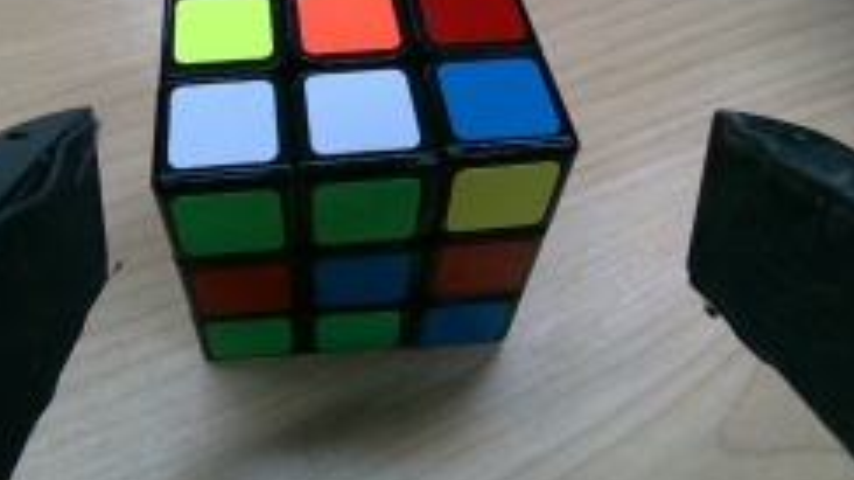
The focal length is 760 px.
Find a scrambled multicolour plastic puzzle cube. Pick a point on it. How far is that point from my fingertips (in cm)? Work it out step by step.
Where the fingertips would meet: at (388, 153), depth ≈ 11.2 cm
Scrambled multicolour plastic puzzle cube: at (362, 131), depth ≈ 9.2 cm
Forward = object depth − fingertip depth = 9.2 − 11.2 = -2.0 cm
Right of the fingertips ≈ -0.5 cm
Down from the fingertips ≈ -0.3 cm
Distance = √(forward² + right² + down²) = √((-2.0)² + (-0.5)² + (-0.3)²) = 2.1 cm
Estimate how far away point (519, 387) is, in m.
0.137
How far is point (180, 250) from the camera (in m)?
0.099
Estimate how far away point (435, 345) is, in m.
0.141
